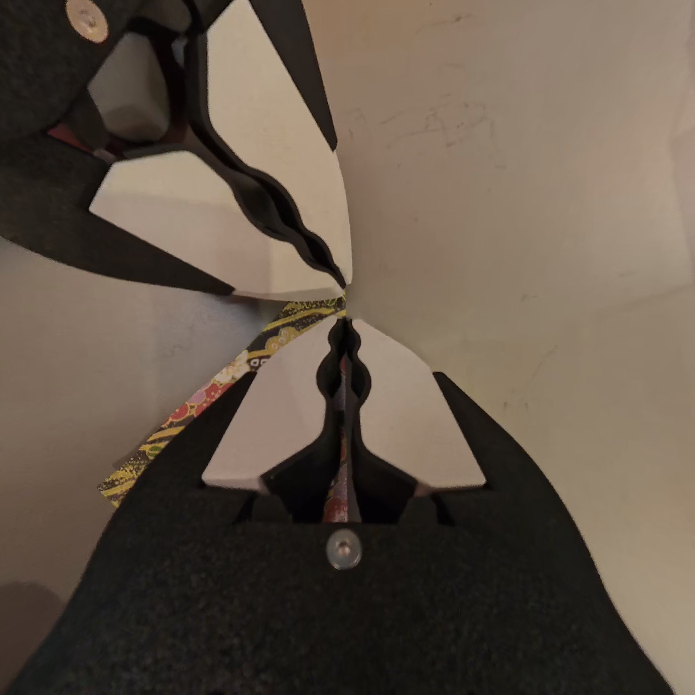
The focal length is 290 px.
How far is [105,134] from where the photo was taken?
0.06m

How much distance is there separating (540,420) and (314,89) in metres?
0.17

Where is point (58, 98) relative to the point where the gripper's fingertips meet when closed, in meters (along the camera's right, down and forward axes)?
(-0.055, -0.037, -0.087)

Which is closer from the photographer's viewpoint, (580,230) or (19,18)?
(19,18)

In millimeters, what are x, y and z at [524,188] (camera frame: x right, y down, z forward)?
(91, -82, 151)

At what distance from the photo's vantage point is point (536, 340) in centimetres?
15.1

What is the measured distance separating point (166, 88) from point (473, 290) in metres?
0.14

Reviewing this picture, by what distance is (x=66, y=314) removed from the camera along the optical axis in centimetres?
13.8

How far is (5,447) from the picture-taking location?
0.14 meters

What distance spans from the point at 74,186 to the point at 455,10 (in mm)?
197

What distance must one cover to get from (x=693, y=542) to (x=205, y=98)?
0.942ft

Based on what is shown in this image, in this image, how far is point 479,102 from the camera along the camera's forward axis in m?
0.15

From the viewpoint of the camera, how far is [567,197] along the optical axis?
15.2 centimetres

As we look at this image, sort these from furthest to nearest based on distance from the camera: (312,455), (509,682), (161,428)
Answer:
(161,428)
(312,455)
(509,682)

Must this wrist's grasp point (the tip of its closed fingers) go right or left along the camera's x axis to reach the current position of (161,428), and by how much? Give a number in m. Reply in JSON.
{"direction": "left", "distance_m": 0.089}

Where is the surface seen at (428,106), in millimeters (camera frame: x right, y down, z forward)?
(41, -122, 148)

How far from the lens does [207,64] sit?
0.229 feet

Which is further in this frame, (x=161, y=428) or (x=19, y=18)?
(x=161, y=428)

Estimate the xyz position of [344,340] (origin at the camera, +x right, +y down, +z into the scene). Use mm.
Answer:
(-1, -3, 128)

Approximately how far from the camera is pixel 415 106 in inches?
5.81

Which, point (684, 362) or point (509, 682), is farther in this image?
point (684, 362)

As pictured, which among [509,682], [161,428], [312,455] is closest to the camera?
[509,682]

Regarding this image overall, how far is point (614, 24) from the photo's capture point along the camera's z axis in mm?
153

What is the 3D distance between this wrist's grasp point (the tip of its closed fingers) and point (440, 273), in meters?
0.06

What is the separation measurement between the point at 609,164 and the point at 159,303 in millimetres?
240

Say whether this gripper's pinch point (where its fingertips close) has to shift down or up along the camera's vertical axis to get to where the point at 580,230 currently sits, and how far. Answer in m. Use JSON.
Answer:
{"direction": "up", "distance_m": 0.051}
